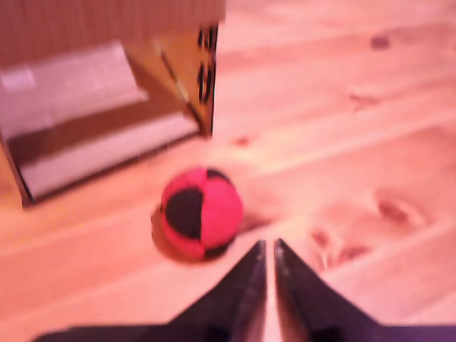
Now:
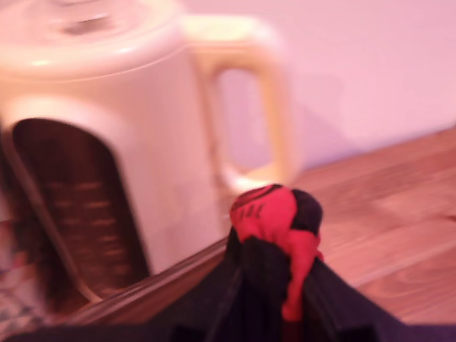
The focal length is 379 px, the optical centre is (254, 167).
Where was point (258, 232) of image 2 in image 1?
moved
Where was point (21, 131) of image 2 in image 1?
out of view
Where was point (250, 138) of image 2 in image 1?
out of view
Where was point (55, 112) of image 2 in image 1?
out of view
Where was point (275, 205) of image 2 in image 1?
moved
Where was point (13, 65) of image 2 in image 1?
out of view
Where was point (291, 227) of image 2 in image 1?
moved
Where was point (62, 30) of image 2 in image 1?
out of view
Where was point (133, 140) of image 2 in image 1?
out of view
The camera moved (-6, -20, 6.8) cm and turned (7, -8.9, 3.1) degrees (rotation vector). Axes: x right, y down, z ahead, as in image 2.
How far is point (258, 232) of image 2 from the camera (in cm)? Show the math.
Same point in image 1: it moved, so can't triangulate
Depth by eye ≈ 10.3 cm
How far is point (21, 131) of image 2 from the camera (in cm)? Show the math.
Same point in image 1: out of view, so can't triangulate
Depth by eye ≈ 23.0 cm
